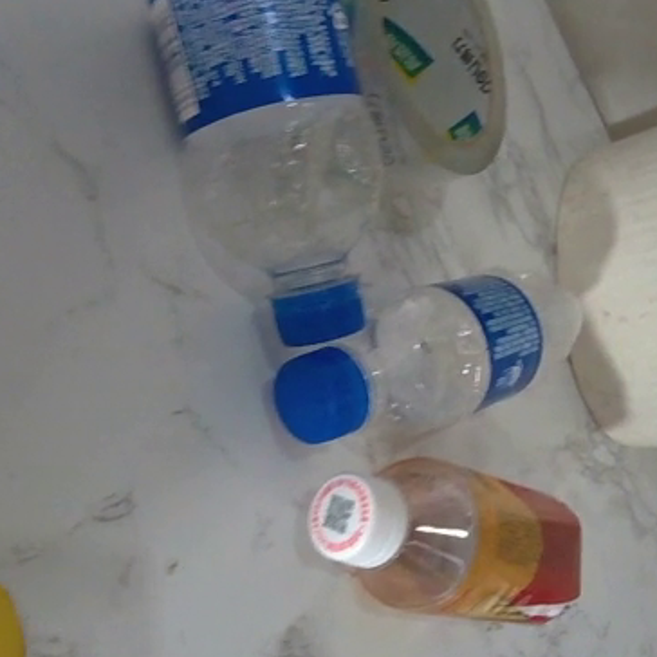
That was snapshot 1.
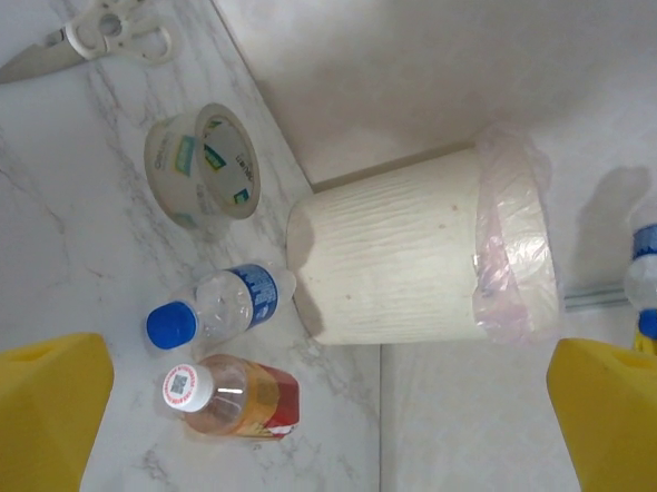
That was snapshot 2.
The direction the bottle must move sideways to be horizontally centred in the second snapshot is right.
